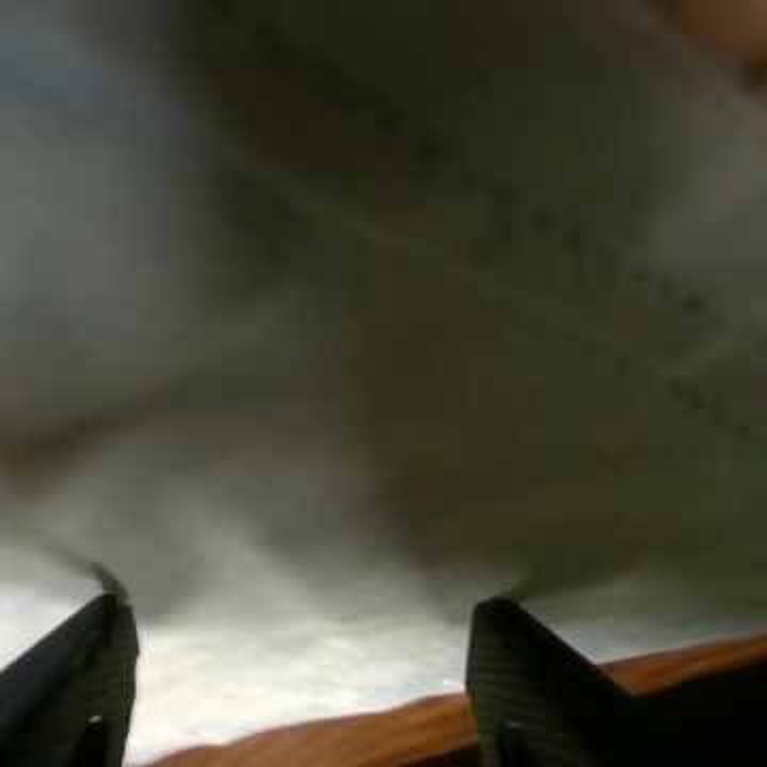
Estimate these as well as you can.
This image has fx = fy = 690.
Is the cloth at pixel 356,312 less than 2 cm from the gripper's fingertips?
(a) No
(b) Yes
a

